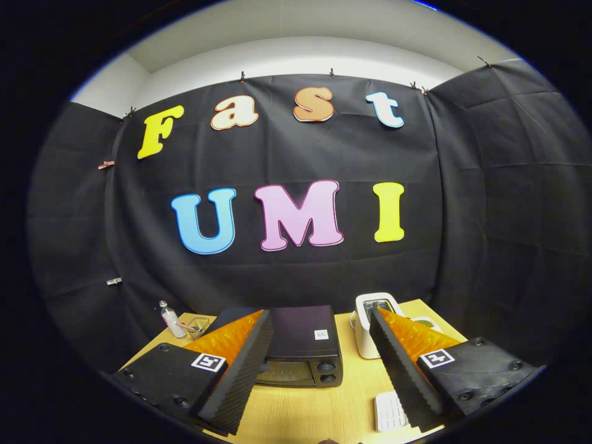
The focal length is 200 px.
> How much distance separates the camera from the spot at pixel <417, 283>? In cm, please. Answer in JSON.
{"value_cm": 88.6}
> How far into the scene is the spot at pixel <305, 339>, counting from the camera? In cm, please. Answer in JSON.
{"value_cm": 35.6}
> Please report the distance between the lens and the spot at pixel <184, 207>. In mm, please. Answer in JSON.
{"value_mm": 825}
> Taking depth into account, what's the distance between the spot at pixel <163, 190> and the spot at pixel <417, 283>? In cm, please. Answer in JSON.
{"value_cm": 139.4}
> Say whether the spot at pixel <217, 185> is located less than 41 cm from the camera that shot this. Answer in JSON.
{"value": false}
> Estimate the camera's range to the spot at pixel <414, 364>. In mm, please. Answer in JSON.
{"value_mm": 55}
